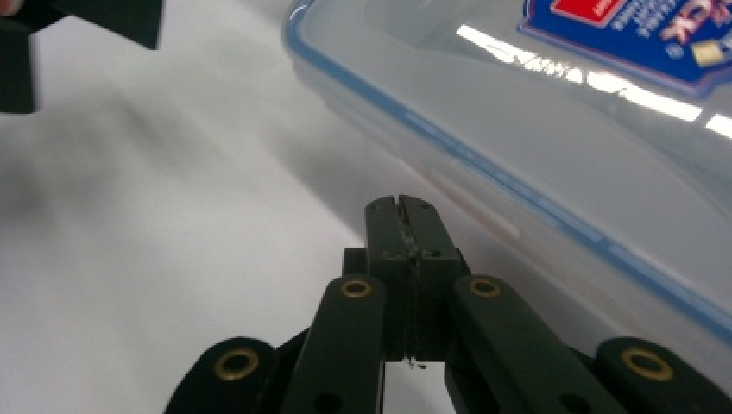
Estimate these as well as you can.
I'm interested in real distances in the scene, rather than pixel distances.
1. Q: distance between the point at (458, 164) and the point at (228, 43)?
around 17.9 cm
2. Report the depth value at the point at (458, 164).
around 16.1 cm
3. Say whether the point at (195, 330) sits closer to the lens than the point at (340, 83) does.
yes
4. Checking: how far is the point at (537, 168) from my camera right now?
around 15.4 cm
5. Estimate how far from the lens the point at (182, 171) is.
around 19.4 cm
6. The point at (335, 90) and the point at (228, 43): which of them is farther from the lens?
the point at (228, 43)
